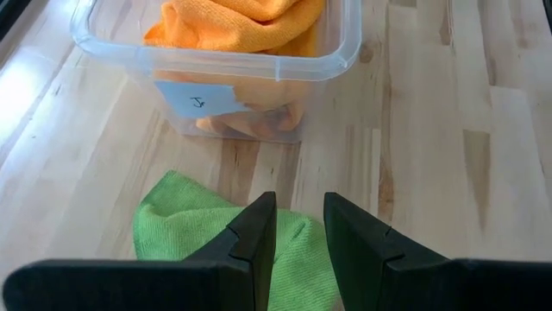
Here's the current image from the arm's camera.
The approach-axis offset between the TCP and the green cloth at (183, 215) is 11.7 centimetres.
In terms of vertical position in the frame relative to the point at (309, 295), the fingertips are further up.
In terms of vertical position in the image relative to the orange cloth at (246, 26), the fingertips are further down.
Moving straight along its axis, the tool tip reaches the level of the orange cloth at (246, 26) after 13.4 centimetres.
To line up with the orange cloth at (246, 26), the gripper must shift left.
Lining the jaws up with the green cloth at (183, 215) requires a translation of 9.4 centimetres left and 7.6 centimetres down.
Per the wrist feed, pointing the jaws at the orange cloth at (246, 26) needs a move up.
